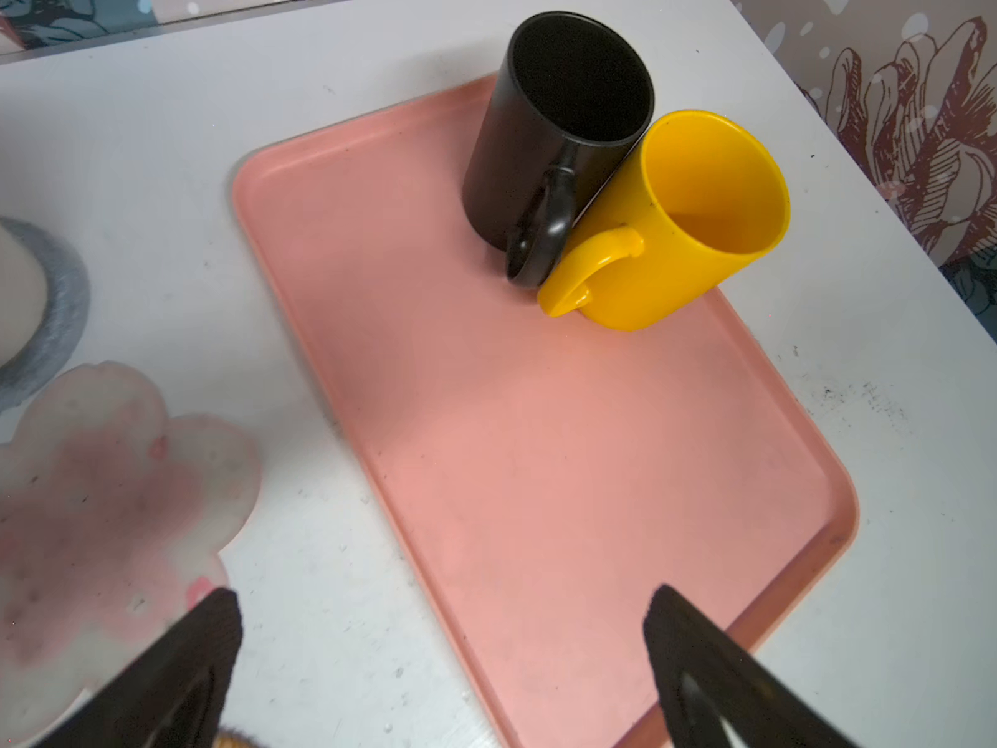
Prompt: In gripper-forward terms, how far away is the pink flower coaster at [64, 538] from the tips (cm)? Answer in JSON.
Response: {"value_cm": 8.4}

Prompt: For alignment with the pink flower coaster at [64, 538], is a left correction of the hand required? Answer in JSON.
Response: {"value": true}

